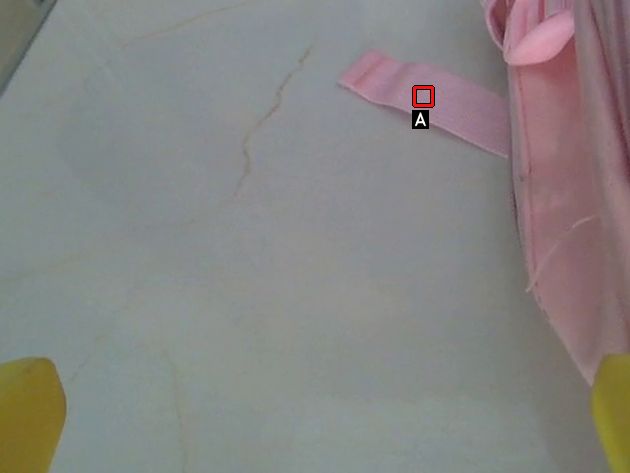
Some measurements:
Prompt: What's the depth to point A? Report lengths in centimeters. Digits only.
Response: 23.4

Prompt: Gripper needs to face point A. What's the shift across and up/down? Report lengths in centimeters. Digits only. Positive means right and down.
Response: +4.5, -0.8

